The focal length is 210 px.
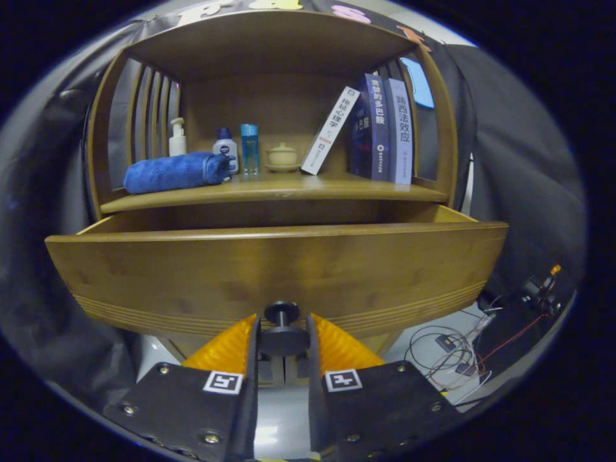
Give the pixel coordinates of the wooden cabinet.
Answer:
[268,45]

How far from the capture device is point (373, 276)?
156mm

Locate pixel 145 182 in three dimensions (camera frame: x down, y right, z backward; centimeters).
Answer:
(-8.9, -24.2, -24.2)

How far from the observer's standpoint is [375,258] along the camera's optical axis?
0.490 feet

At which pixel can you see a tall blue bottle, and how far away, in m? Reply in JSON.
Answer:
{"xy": [249, 148], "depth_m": 0.451}

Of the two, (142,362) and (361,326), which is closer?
(361,326)

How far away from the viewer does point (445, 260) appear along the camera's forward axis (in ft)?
0.541

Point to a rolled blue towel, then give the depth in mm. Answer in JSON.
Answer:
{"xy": [175, 172], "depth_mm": 252}

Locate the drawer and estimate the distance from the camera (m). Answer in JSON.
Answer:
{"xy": [274, 269], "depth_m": 0.140}

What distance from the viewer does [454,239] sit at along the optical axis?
0.518ft

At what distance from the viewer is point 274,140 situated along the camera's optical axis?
52.6cm

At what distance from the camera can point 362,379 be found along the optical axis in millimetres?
61

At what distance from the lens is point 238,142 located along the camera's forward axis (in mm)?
503

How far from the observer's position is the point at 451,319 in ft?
3.170

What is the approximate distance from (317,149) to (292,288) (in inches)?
13.42

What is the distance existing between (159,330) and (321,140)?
434 mm

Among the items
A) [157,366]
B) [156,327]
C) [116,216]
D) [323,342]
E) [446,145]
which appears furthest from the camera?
[446,145]

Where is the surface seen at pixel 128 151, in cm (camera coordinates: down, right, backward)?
(-17.2, -31.3, -24.7)

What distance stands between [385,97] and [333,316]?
430mm

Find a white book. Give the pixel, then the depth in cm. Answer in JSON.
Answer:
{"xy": [328, 129], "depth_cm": 37.7}

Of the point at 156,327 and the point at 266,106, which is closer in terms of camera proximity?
the point at 156,327

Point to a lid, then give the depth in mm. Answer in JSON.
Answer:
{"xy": [282, 149], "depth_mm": 444}

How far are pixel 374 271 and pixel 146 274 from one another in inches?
7.10
